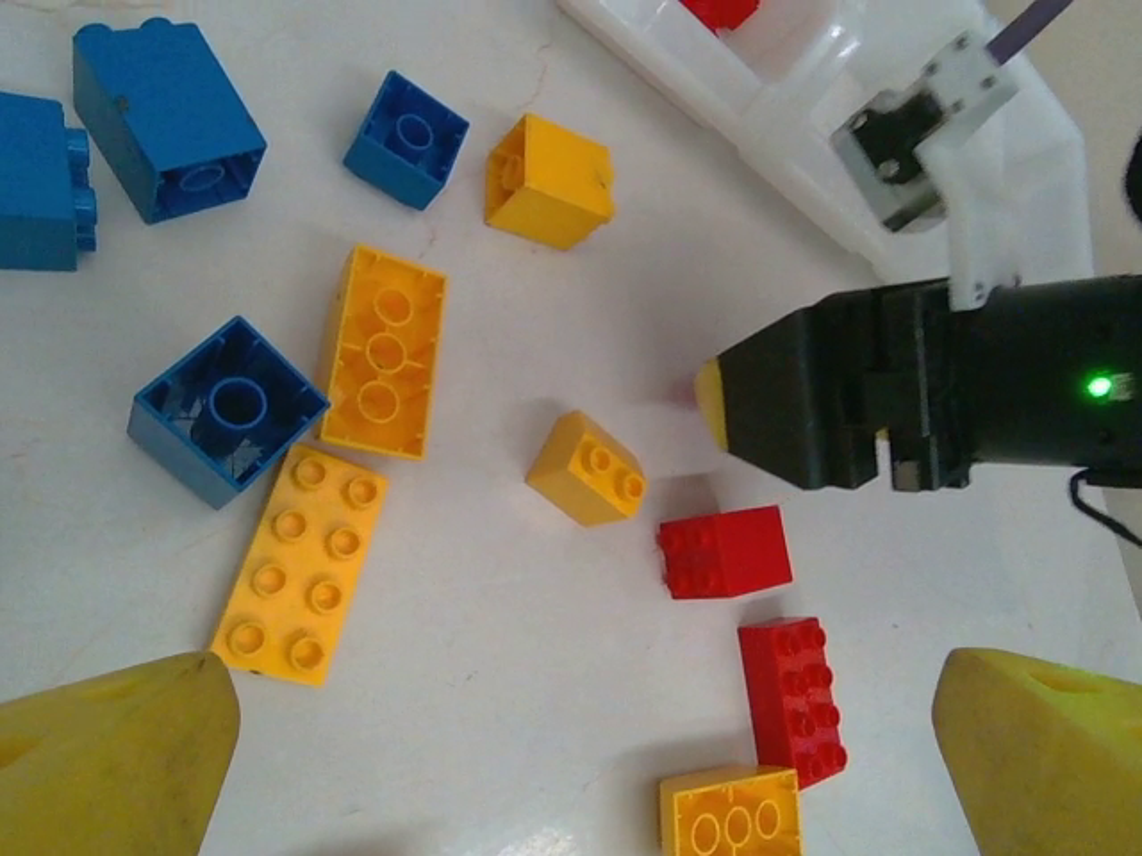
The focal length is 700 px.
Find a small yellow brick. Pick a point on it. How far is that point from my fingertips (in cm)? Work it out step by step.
Where the fingertips would meet: pixel (583, 687), depth ≈ 9.4 cm
Small yellow brick: pixel (584, 471), depth ≈ 23.9 cm
Ahead = object depth − fingertip depth = 23.9 − 9.4 = 14.5 cm
Right of the fingertips ≈ 0.3 cm
Down from the fingertips ≈ -2.0 cm
Total distance = √(ahead² + right² + down²) = √(14.5² + 0.3² + (-2.0)²) = 14.6 cm
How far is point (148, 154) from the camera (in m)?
0.179
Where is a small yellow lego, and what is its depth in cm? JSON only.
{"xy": [732, 810], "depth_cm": 25.0}
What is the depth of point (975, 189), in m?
0.210
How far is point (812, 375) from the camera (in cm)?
22.2
